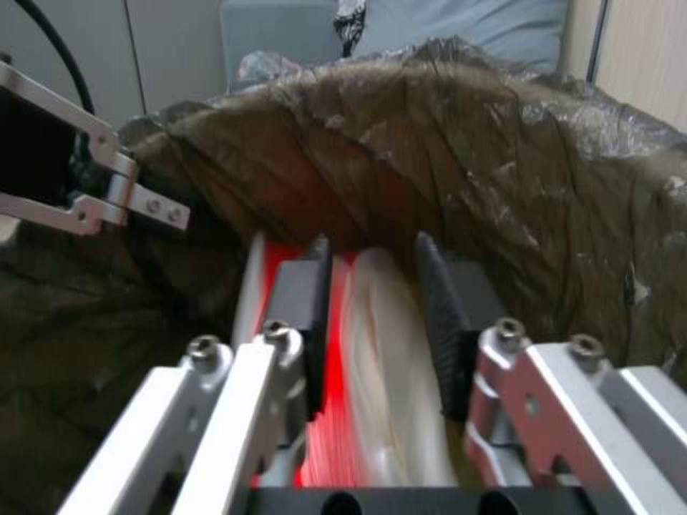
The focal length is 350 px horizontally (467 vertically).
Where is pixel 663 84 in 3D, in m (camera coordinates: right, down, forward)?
(0.646, -0.265, 0.695)

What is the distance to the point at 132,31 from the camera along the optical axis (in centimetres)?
143.9

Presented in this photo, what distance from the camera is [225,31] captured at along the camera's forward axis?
1.45m

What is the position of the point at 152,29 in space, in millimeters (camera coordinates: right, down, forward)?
(-810, -728, 1462)

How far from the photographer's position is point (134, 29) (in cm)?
143.9

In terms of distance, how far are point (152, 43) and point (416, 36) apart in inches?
46.12

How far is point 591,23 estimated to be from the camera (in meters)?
0.80

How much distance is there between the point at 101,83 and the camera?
1.43 m

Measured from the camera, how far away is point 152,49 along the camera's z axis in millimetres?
1481

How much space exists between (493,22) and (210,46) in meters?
1.24

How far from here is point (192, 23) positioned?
1.51 m

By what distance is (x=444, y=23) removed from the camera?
888mm
